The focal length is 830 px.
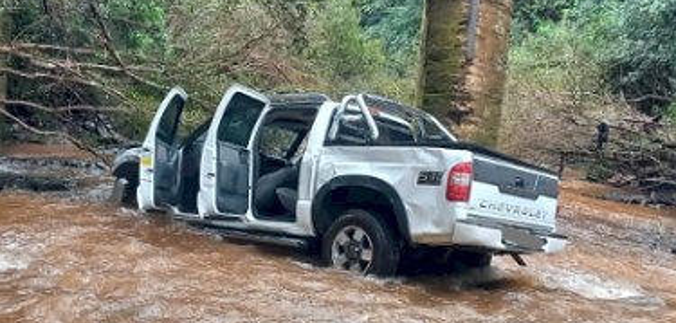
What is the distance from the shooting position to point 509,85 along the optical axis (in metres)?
19.2

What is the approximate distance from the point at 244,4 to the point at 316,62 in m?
5.16

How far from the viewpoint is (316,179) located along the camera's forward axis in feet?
23.0

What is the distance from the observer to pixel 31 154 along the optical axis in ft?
50.2

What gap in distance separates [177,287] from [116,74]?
5629mm

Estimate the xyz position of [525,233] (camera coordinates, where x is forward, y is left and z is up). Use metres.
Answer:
(6.58, -1.50, -0.58)

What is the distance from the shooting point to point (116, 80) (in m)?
11.1

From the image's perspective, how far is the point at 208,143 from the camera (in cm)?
768

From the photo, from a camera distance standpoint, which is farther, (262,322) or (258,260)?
(258,260)

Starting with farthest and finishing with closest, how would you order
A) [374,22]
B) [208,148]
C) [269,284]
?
[374,22]
[208,148]
[269,284]

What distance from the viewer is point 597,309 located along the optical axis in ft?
21.7

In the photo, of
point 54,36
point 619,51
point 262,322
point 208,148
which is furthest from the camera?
point 619,51

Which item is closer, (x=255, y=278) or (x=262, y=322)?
(x=262, y=322)

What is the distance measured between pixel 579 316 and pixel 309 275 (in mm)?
2129

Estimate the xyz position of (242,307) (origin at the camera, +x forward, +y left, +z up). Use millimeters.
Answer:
(5664, 641, -984)

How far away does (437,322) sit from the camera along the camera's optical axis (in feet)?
18.5

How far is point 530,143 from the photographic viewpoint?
1863 centimetres

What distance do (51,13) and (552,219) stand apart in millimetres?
6385

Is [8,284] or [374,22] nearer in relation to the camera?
[8,284]

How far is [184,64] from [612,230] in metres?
6.51

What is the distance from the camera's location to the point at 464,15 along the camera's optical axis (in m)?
12.0

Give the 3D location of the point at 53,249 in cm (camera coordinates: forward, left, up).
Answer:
(708, 237, -74)

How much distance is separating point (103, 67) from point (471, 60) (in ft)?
17.0
